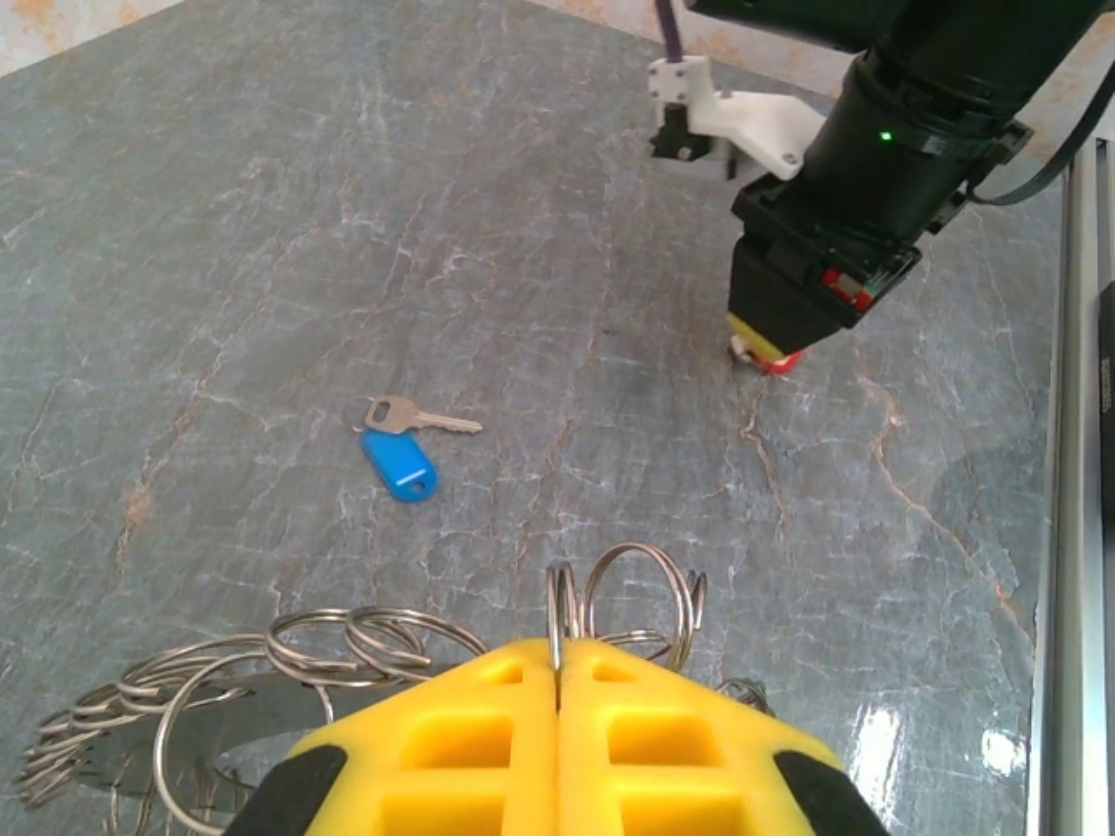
### What depth would a depth sensor at the camera report for the blue-tagged key? In inches, please. Roughly is fine.
12 in.

### how wide is the blue-tagged key, more than 0.4 in? (Y/N)
Y.

